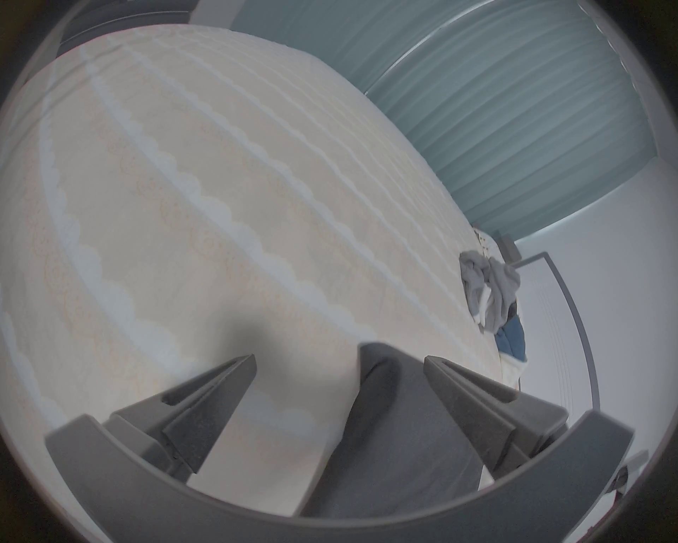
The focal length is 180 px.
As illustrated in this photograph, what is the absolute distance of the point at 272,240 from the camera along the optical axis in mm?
122

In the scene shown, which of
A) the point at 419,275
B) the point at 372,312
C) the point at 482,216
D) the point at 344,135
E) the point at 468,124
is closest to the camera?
the point at 372,312

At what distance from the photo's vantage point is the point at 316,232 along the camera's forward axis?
0.15m

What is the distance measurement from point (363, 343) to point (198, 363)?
111 mm

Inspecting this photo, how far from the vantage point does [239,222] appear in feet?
0.36

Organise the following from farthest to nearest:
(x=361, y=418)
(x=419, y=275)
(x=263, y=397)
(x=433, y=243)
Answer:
(x=433, y=243), (x=419, y=275), (x=361, y=418), (x=263, y=397)

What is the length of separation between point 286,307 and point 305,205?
0.296ft

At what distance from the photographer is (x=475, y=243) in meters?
0.79

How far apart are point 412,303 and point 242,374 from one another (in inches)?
7.15

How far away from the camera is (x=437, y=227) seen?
39.3 centimetres

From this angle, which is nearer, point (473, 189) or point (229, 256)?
point (229, 256)

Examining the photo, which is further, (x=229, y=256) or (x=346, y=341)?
(x=346, y=341)

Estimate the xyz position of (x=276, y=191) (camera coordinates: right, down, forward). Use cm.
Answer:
(-5.0, -6.6, 13.8)

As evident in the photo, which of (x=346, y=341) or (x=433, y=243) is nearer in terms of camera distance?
(x=346, y=341)

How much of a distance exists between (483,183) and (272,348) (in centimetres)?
163.8

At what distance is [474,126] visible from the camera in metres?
0.83

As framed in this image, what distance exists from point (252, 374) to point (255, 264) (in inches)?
2.53

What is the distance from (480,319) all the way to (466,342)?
0.13 meters

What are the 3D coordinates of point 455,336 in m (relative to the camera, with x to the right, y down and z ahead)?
(0.185, 0.101, 0.249)

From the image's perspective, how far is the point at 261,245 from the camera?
0.379 ft

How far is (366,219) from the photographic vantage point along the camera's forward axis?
203 mm

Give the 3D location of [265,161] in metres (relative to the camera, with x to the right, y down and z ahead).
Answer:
(-0.065, -0.098, 0.142)

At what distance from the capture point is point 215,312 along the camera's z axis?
0.277 ft
